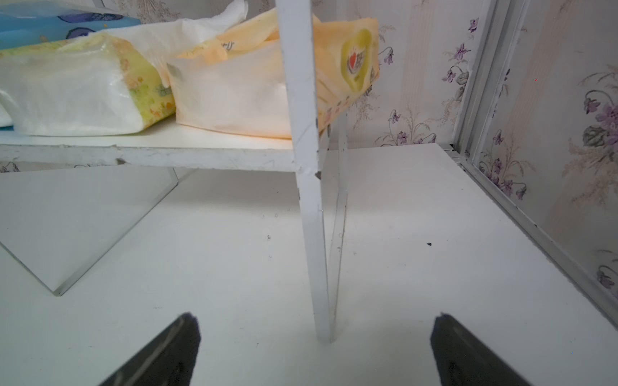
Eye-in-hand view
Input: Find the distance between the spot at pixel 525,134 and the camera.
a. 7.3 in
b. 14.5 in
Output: b. 14.5 in
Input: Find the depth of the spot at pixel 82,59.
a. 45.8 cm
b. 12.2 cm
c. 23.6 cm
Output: b. 12.2 cm
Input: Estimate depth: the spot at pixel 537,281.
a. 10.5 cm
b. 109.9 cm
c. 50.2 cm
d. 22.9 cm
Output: d. 22.9 cm
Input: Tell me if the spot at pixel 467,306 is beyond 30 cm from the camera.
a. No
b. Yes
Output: a. No
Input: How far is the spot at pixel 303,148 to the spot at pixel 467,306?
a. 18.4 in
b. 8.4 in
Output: b. 8.4 in
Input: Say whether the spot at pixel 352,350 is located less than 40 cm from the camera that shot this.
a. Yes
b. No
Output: a. Yes
